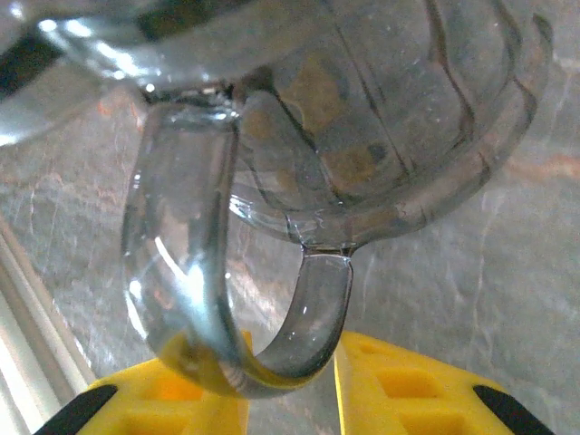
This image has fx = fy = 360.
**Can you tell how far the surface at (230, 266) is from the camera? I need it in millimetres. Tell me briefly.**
The range from the camera to the surface at (230, 266) is 135 millimeters.

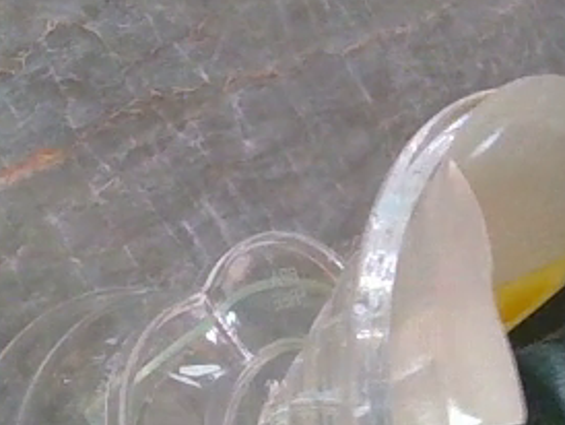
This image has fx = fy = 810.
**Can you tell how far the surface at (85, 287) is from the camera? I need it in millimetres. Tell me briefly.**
The range from the camera to the surface at (85, 287) is 263 millimeters.

